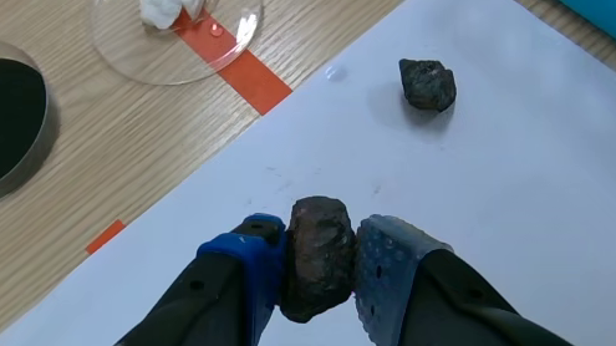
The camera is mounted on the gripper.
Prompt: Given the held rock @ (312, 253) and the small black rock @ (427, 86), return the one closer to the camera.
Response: The held rock.

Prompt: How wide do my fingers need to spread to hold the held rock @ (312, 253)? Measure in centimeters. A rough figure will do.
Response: 2 centimeters.

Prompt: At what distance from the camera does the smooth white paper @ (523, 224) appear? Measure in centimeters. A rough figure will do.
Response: 21 centimeters.

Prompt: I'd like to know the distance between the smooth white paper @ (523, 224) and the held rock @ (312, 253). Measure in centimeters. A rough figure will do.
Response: 13 centimeters.

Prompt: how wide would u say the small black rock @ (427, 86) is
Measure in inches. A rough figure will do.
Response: 1 inch.

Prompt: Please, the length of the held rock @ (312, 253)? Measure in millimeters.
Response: 31 millimeters.

